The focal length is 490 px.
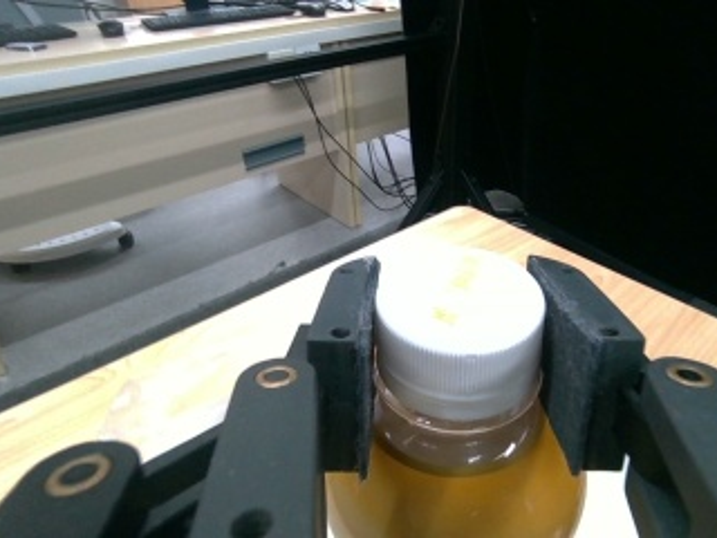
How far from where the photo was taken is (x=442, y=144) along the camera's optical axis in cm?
153.9

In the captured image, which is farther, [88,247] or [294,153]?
[88,247]

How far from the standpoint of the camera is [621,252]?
142.7 centimetres

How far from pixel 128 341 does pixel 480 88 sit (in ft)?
4.28

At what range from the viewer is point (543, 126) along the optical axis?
1493 mm

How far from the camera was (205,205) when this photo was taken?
84.95 inches

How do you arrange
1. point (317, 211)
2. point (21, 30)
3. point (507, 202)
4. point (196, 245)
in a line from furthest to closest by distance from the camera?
point (317, 211) > point (196, 245) > point (507, 202) > point (21, 30)

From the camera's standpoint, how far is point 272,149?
1571mm

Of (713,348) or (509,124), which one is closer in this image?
(713,348)

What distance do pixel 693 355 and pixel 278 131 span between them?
4.449 ft

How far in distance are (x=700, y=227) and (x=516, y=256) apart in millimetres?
933

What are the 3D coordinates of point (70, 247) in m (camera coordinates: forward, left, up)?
(1.760, 0.985, 0.074)

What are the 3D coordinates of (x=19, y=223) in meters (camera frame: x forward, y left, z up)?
(1.279, 0.837, 0.114)

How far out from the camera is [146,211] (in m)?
2.14

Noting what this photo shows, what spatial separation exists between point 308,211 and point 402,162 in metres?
0.44

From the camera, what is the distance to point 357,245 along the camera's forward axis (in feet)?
5.92

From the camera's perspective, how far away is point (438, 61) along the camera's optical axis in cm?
140.9
